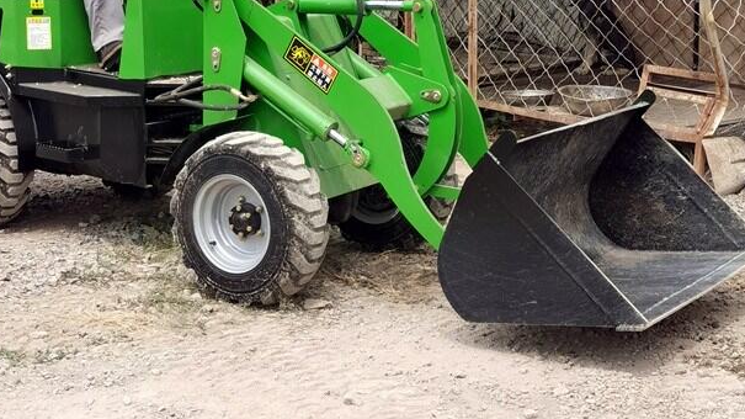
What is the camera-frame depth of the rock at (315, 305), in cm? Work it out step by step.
Opposite edges: (303, 304), (331, 304)
Physical size parallel to the image plane ~ 11.6 cm
Size in the image = 331 - 303 = 28 px
Focal length ~ 1290 px
Distance from the camera = focal length * physical size / size in the image = 1290 * 11.6 / 28 = 534.4 cm
